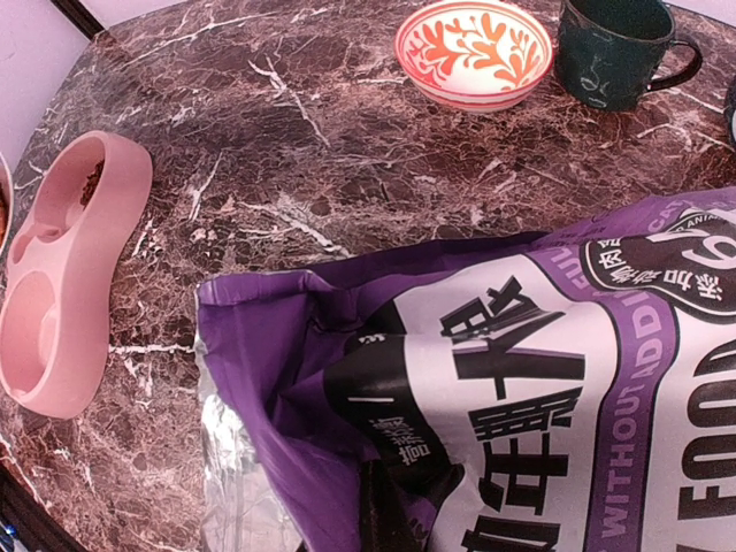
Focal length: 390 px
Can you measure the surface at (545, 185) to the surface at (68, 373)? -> About 41.6cm.
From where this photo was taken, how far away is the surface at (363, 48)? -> About 33.7cm.
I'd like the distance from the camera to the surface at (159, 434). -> About 27.3cm.
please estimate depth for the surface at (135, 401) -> About 28.6cm.
